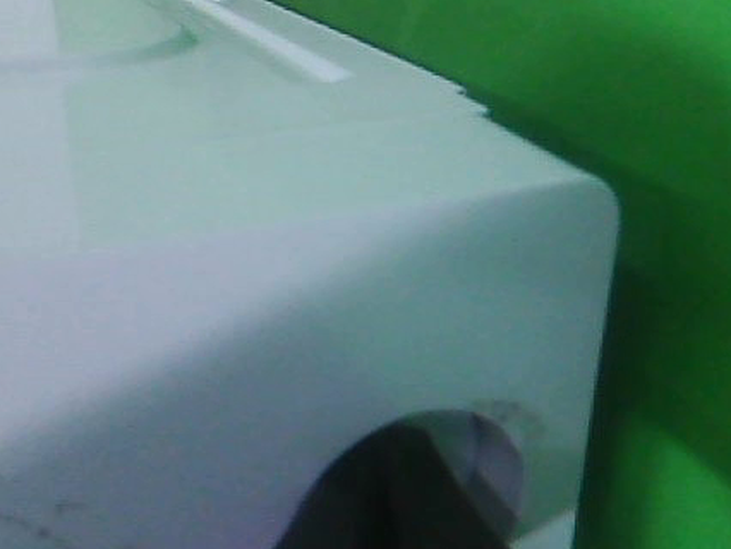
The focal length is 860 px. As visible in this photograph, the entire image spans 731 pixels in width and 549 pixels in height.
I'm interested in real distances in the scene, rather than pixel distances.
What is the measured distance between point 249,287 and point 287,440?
0.065 ft

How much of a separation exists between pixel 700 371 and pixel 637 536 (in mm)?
32

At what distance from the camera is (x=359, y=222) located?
9.3 cm

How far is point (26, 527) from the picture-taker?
0.09 m

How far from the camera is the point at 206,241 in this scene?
8.6cm

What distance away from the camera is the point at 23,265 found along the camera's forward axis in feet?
0.26

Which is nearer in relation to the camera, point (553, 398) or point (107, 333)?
point (107, 333)

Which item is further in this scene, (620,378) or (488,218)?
(620,378)

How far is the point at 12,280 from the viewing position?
0.258 feet

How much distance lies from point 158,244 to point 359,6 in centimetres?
13.1

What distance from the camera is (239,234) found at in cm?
8.7

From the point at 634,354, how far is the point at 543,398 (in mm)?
23

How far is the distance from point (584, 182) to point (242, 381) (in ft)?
0.16

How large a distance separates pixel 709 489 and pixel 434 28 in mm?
99

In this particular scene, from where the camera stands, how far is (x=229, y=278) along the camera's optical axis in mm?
88

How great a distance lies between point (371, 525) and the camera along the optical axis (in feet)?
0.31

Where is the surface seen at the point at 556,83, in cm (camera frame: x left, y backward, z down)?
(-3.1, -13.8, -3.1)

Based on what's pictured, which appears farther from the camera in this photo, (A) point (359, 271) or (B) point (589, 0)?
(B) point (589, 0)

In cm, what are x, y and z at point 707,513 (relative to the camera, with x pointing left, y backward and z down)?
(-4.8, -12.1, 3.3)

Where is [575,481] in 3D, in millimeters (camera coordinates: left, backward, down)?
(-30, -124, 30)

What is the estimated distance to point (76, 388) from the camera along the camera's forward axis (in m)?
0.09
